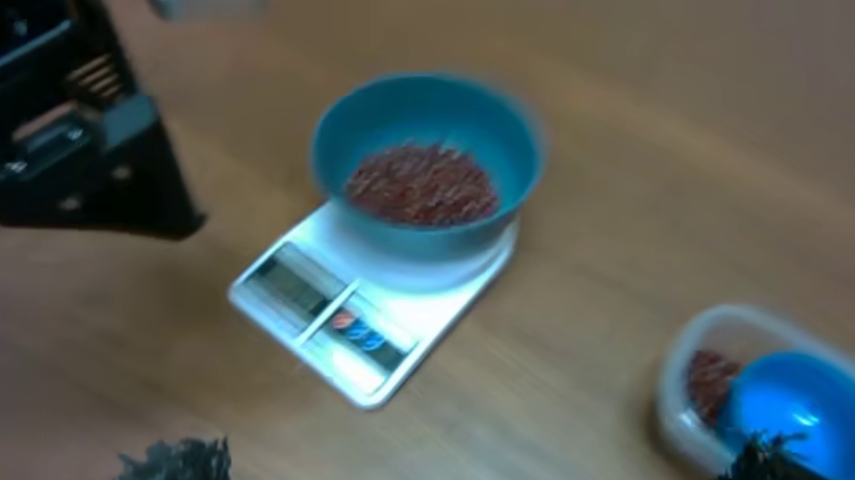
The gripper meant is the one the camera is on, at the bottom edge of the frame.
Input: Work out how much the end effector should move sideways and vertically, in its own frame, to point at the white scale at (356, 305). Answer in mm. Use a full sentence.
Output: To line the gripper up with the white scale at (356, 305) in its own frame, it should move 98 millimeters left and 112 millimeters down.
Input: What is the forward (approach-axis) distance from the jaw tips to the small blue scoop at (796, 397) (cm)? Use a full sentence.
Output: The forward offset of the small blue scoop at (796, 397) from the gripper's fingertips along the approach axis is 20.8 centimeters.
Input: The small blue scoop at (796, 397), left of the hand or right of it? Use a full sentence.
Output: To line up with the small blue scoop at (796, 397), the gripper must shift right.
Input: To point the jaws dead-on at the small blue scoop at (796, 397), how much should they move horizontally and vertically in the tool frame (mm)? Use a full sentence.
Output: To line the gripper up with the small blue scoop at (796, 397) in its own frame, it should move 208 millimeters right and 143 millimeters down.
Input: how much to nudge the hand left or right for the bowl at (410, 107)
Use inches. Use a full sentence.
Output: The lateral move that lines the hand up with the bowl at (410, 107) is 2.5 inches left.
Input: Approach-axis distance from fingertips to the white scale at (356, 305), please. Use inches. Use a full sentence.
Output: The gripper's remaining advance to be level with the white scale at (356, 305) is 11.0 inches.
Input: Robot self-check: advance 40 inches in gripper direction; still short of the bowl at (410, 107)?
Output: no
